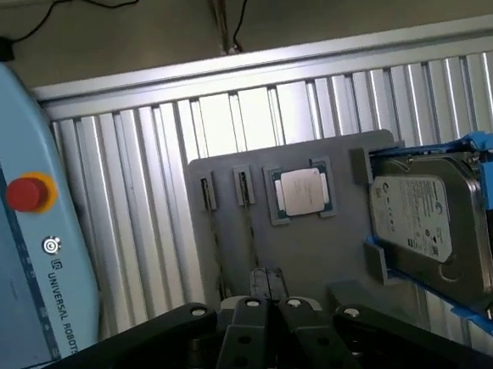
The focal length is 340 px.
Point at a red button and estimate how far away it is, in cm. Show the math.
Pixel: (26, 194)
Edge pixels: (27, 177), (27, 211)
Apparent size = 211 - 177 = 34 px
Real size ≈ 2.8 cm
Depth = focal length · real size / apparent size = 340 · 2.8 / 34 = 28.0 cm
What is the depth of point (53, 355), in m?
0.31
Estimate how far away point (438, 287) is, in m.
0.24
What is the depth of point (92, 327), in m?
0.31
